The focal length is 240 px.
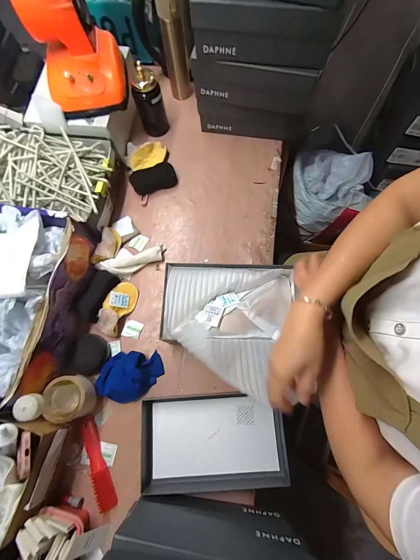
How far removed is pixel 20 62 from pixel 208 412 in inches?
46.03

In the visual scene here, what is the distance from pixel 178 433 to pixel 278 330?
12.74 inches

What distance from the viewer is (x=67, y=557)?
0.42 m

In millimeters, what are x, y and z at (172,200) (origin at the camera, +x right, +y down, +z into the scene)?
(-102, -219, 736)

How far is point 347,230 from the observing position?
33.1cm

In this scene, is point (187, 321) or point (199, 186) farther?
point (199, 186)

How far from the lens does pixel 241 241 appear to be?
0.68 m

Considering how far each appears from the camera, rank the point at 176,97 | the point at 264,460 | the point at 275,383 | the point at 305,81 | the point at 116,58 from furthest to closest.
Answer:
the point at 176,97 → the point at 116,58 → the point at 305,81 → the point at 264,460 → the point at 275,383

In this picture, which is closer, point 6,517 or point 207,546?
point 207,546

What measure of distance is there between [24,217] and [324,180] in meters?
0.84

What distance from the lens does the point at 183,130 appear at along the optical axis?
0.82m

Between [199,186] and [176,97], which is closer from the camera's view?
[199,186]

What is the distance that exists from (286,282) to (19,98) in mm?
1025

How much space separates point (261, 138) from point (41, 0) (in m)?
0.55

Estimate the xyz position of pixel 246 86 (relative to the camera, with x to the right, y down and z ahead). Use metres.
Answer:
(0.096, -0.468, 0.652)

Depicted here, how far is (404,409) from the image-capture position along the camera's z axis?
0.654 ft

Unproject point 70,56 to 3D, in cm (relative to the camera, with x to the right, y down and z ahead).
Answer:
(-32.1, -51.3, 64.9)

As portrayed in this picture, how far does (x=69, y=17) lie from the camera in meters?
0.59

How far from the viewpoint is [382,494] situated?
0.23 meters

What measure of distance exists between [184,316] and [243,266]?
174 millimetres

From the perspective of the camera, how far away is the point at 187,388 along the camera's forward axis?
0.56 metres

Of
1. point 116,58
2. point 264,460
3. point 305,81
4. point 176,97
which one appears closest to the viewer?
point 264,460

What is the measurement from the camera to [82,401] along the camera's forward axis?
0.49m
